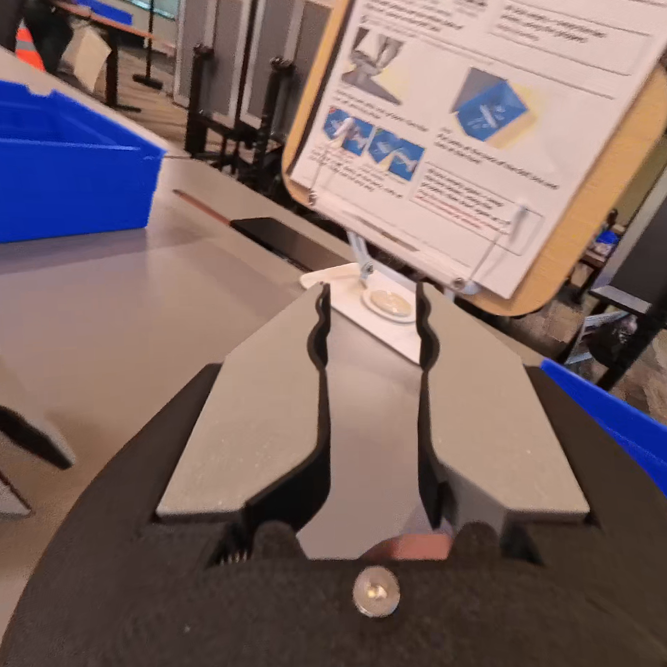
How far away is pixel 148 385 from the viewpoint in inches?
12.53

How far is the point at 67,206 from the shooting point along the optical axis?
0.434m

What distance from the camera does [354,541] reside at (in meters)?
0.257

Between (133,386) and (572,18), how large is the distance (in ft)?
1.488

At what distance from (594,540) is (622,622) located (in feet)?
0.042

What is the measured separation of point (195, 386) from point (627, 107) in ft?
1.238

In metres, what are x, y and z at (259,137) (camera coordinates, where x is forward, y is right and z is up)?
(0.929, -0.168, 0.463)

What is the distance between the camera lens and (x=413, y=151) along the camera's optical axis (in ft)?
1.250

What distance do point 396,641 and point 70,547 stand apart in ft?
0.161

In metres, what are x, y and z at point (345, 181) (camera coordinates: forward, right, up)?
(0.424, 0.016, 0.167)

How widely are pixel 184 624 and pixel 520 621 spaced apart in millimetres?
40

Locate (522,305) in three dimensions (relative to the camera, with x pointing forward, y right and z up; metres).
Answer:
(0.353, 0.181, 0.027)

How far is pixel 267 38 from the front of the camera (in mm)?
882

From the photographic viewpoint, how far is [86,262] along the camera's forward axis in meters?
0.429

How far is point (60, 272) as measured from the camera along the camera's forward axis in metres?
0.403

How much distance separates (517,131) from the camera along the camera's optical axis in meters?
0.328

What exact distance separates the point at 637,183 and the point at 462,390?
4623 mm

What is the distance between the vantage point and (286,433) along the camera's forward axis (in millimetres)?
78
